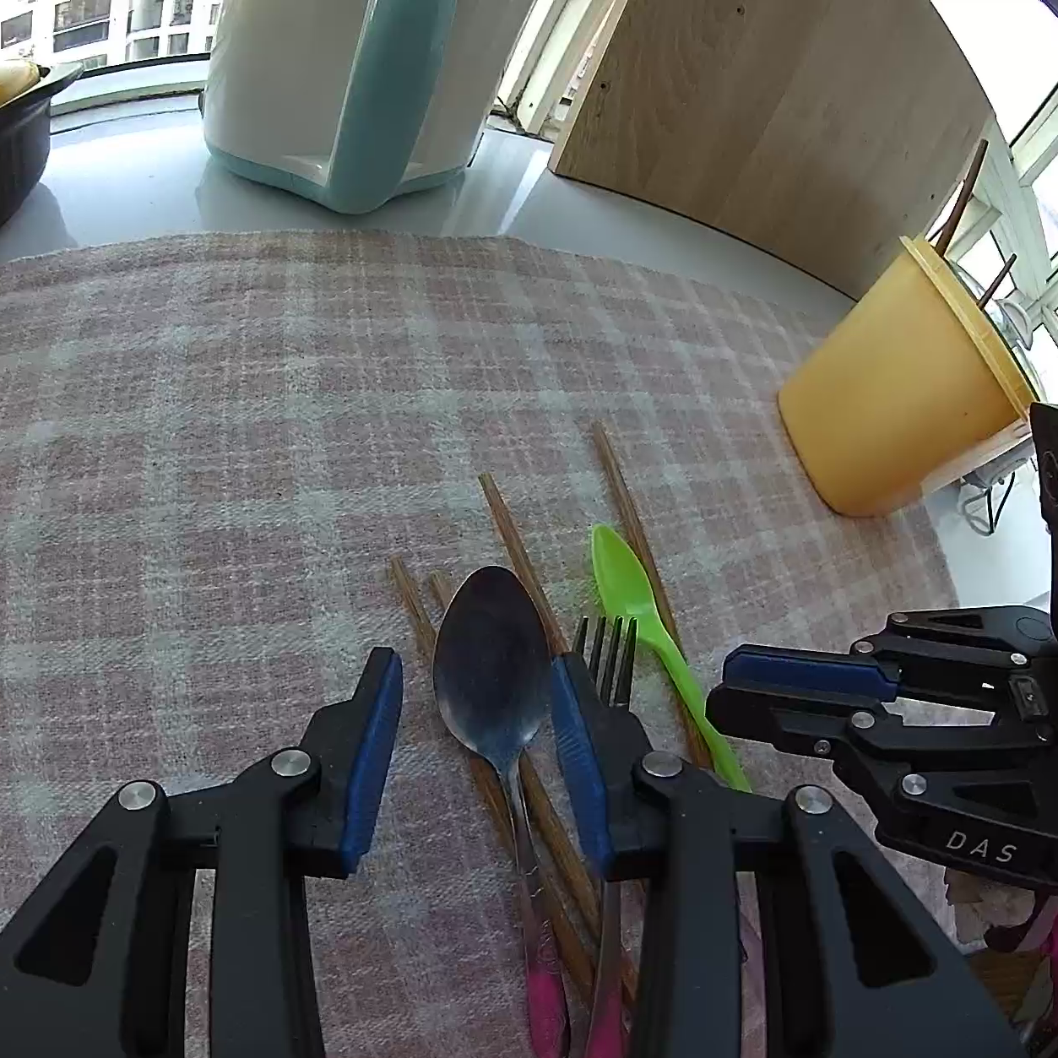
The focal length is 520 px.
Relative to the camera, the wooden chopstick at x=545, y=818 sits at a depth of 13 cm.
